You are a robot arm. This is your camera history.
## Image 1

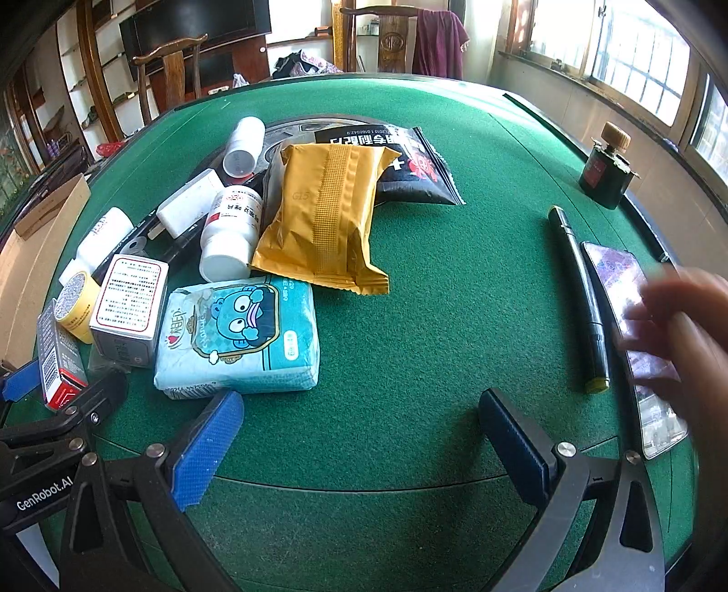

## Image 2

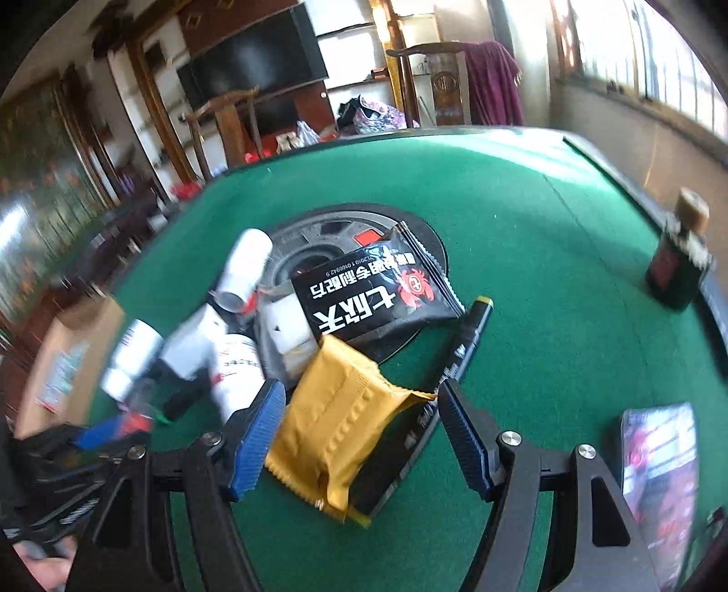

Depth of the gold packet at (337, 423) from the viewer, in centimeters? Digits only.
12.0

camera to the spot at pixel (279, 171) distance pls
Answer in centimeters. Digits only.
50.0

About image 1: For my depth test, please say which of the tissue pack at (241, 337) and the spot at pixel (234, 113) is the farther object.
spot at pixel (234, 113)

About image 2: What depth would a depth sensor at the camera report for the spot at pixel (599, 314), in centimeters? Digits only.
15.1

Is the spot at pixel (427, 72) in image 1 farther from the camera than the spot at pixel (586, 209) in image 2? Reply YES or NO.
YES

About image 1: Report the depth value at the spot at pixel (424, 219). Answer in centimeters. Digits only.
17.7

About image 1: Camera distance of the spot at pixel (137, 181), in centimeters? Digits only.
24.6

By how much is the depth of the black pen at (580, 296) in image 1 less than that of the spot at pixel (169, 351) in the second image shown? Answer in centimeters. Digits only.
4.2

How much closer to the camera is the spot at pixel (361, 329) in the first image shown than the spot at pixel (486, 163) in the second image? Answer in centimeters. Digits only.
20.6

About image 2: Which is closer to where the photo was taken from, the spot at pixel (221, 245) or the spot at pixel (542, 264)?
spot at pixel (542, 264)

